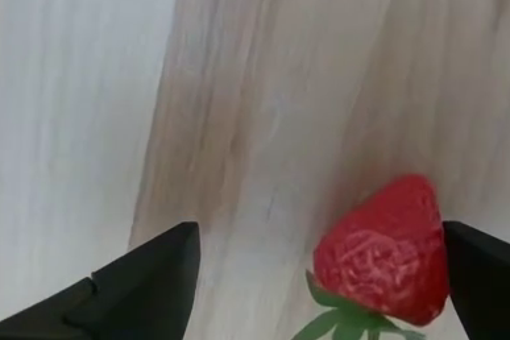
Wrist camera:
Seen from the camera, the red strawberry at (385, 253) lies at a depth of 9.0 cm.
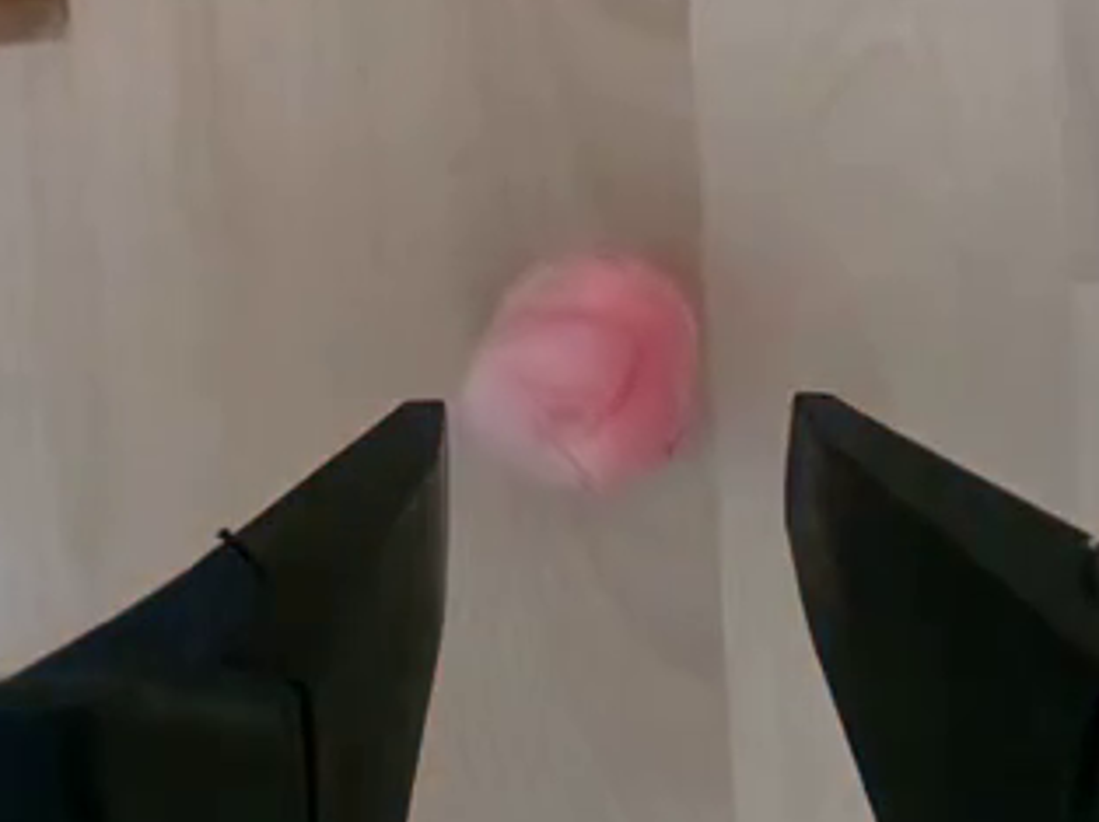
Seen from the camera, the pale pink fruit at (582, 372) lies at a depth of 13.9 cm.
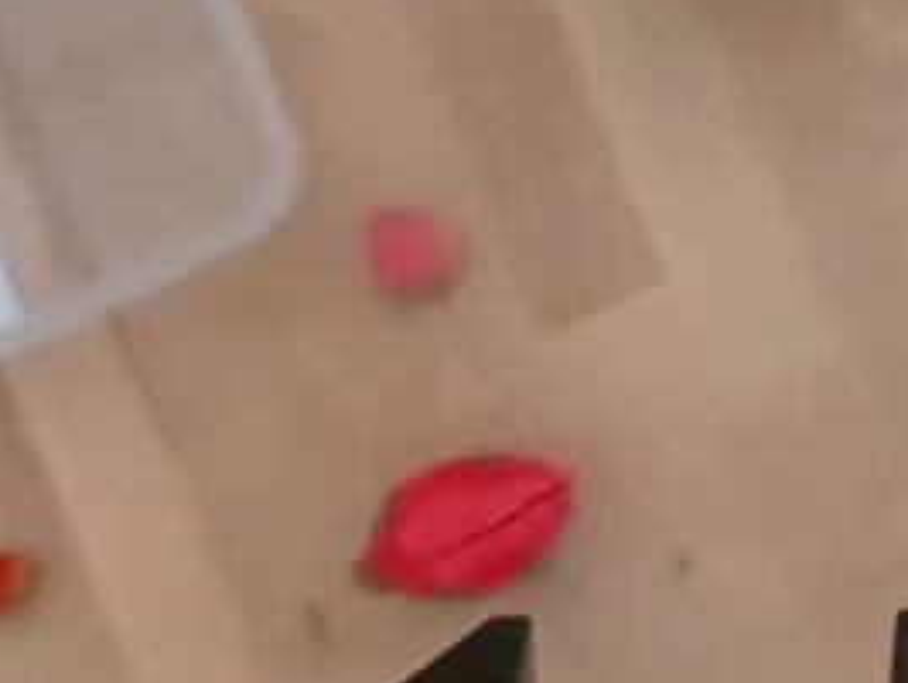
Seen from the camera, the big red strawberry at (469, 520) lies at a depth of 34.5 cm.
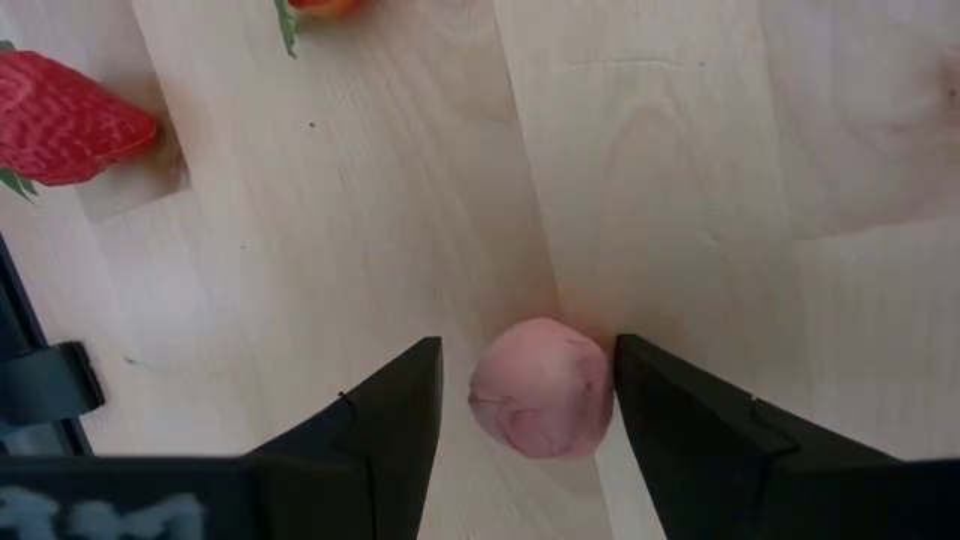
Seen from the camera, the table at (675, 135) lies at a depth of 9.3 cm.
